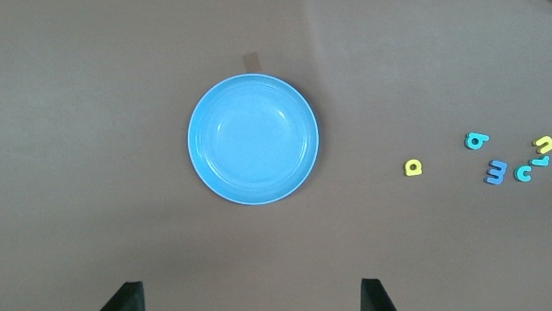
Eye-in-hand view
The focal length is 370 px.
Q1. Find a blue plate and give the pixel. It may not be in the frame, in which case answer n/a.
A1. (253, 141)

